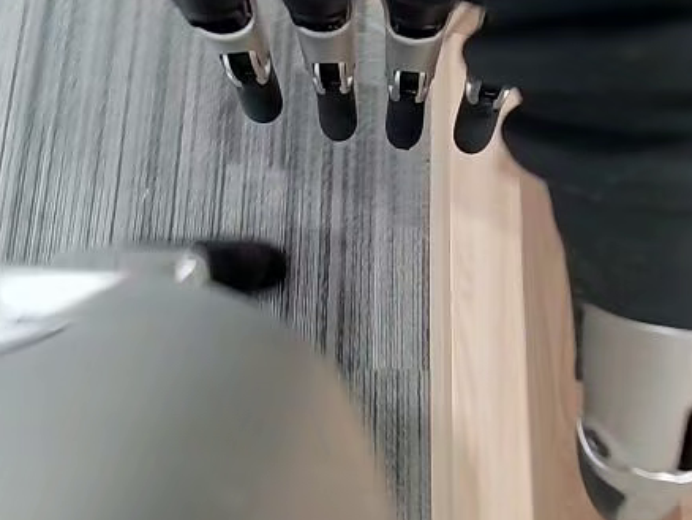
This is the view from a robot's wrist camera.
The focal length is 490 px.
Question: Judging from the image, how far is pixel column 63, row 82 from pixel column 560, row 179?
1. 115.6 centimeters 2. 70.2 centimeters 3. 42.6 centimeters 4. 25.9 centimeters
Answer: 2. 70.2 centimeters

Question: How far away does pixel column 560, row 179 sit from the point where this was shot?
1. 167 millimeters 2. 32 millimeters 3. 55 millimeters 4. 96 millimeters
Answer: 3. 55 millimeters

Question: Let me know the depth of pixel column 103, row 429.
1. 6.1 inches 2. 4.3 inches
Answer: 1. 6.1 inches

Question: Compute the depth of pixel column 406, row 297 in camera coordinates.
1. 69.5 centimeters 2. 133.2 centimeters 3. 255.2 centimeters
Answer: 1. 69.5 centimeters

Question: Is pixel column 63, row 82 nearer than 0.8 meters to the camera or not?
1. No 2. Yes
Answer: 2. Yes

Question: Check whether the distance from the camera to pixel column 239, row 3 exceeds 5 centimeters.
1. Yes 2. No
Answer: 1. Yes

